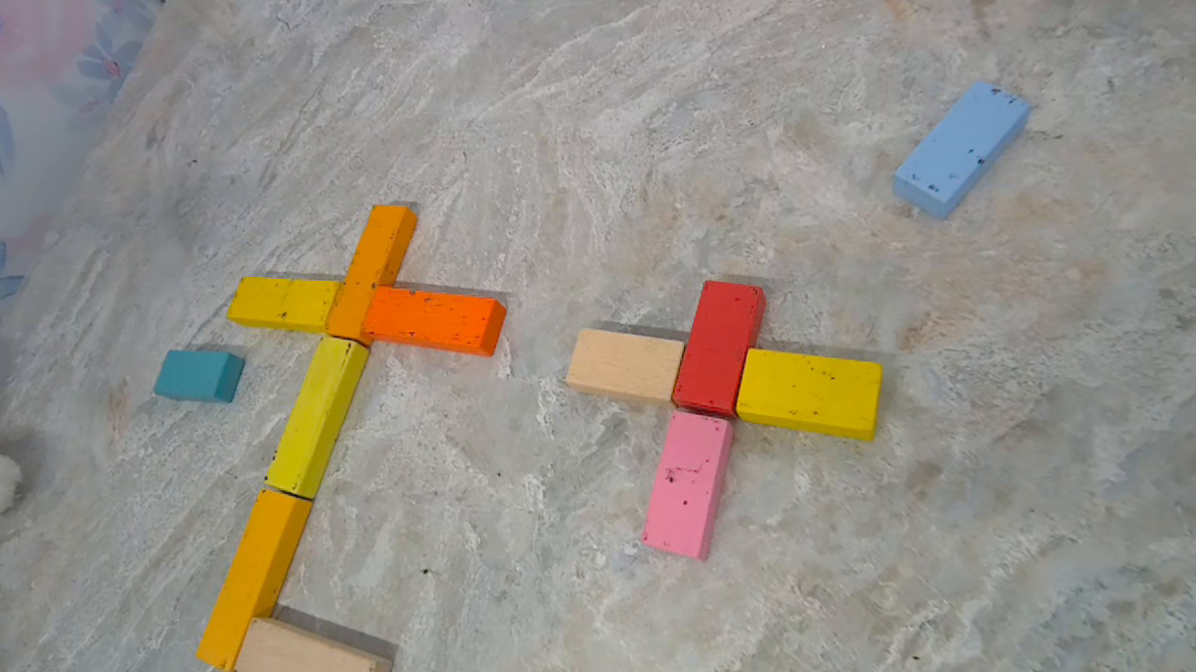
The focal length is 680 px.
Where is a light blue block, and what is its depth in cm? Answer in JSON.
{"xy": [960, 146], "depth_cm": 32.4}
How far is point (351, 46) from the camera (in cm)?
53.7
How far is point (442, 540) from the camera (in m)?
0.360
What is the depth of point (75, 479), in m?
0.473
